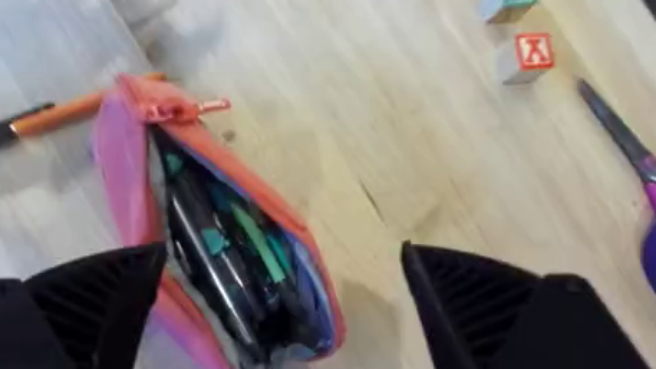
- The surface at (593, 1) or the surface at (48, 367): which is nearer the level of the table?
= surface at (593, 1)
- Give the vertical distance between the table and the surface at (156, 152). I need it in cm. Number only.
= 8
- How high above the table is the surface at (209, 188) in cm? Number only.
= 3
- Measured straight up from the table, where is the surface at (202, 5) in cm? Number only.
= 0
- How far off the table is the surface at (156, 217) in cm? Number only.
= 7
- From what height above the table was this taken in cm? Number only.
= 39
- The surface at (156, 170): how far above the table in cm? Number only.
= 8
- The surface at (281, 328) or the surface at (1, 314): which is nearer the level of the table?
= surface at (281, 328)
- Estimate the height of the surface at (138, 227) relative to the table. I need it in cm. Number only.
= 7
